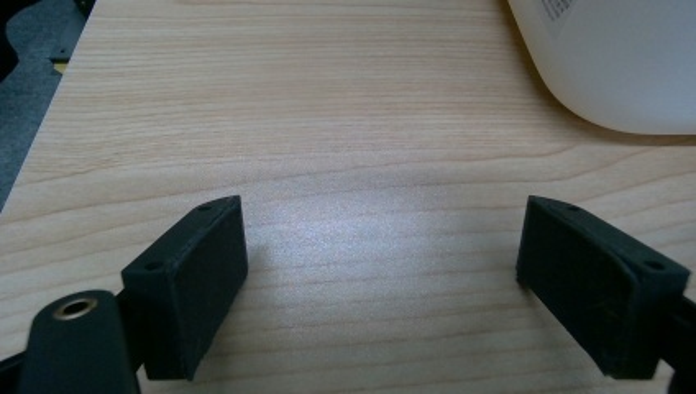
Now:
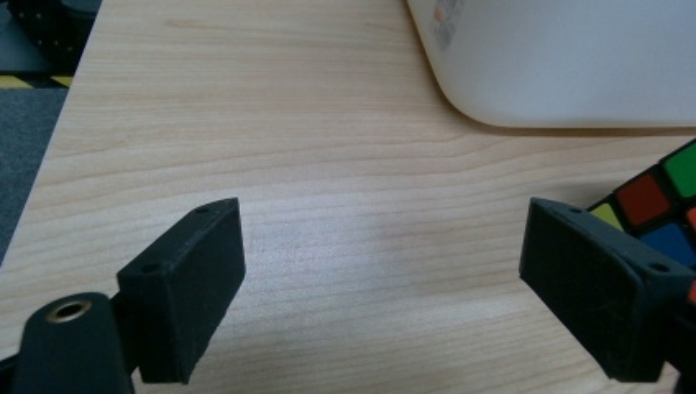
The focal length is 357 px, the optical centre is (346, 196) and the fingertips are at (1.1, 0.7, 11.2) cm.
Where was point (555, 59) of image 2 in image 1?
out of view
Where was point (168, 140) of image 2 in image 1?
[165, 157]
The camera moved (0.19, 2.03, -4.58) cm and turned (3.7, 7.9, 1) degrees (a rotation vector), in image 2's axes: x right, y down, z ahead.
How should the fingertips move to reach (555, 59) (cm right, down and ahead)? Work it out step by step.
Match in image 1: out of view, so can't triangulate
Estimated depth ≈ 13.6 cm
Right of the camera ≈ 8.1 cm
Down from the camera ≈ -5.3 cm
Offset = (right, down, depth) - fingertips = (8.1, -5.3, 13.6) - (1.1, 0.7, 11.2) = (7.0, -6.0, 2.4) cm
Is that point where the fingertips would close? no
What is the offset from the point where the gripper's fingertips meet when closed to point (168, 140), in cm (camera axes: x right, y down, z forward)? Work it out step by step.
Match in image 1: (165, 157)
Lens distortion: small
Corrected for the turn = (165, 157) rotated by (-3.7, -7.9, -1) degrees = (99, 182)
Parallax in x = 99 - 168 = -69 px
Pixels from centre = 99 - 346 = -247 px
Depth = (focal length * move right - pixels from centre * move ahead) / parallax = (357 * 0.19 - (-247) * (-4.58)) / (-69) = (67.83 - 1131.26) / (-69) = -1063.43 / (-69) = 15.4 cm
Right of the camera = (x - centre x) * depth / focal length = (168 - 346) * 15.4 / 357 = -7.7 cm
Down from the camera = (y - centre y) * depth / focal length = (140 - 196) * 15.4 / 357 = -2.4 cm
Offset = (right, down, depth) - fingertips = (-7.7, -2.4, 15.4) - (1.1, 0.7, 11.2) = (-8.8, -3.1, 4.2) cm
Is that point where the fingertips would close? no
